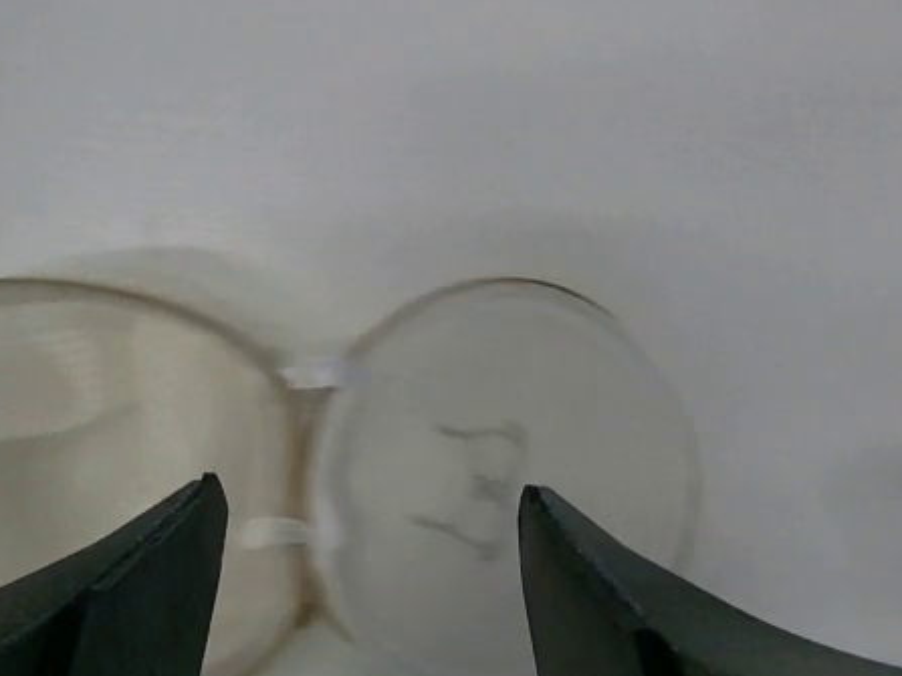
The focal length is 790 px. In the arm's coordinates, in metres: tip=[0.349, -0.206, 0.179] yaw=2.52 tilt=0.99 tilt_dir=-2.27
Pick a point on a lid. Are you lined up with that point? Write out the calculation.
Lid: at (495, 388)
Spot straight below the gripper: (341, 491)
Offset right in the picture: about 0.062 m
Offset up in the picture: about 0.042 m
Picture right, in the arm's axes = (cos(yaw), sin(yaw)) = (cos(2.52), sin(2.52)) = (-0.813, 0.582)
Picture up, in the arm's axes = (-sin(yaw), cos(yaw)) = (-0.582, -0.813)
Move = offset right * picture right + offset up * picture up = 0.062 * (-0.813, 0.582) + 0.042 * (-0.582, -0.813) = (-0.075, 0.002) m
Goal = tip + move = (0.349, -0.206) + (-0.075, 0.002) = (0.274, -0.204) m
Distance to move = sqrt((-0.075)^2 + 0.002^2) = 0.075 m
Lined up (within 0.02 m)? 0.075 >= 0.02, so no
